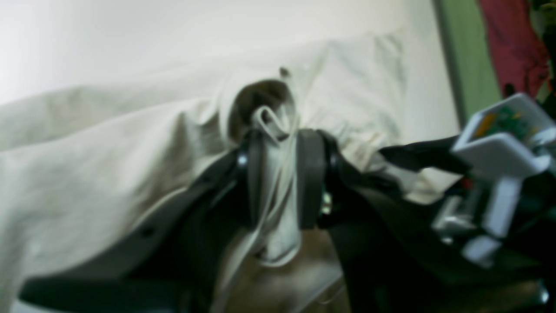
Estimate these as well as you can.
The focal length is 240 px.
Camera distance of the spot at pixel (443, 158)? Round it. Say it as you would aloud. twenty centimetres
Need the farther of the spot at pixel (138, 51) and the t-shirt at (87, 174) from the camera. the spot at pixel (138, 51)
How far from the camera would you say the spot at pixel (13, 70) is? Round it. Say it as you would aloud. twelve centimetres
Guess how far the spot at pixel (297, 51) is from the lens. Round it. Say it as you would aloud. twenty-two centimetres
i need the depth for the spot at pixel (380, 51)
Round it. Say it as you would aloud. twenty-six centimetres
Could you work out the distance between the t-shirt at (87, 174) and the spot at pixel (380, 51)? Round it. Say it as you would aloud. twenty-eight centimetres
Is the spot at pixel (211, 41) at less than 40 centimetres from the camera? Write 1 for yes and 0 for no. 1
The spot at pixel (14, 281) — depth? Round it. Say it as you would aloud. ten centimetres
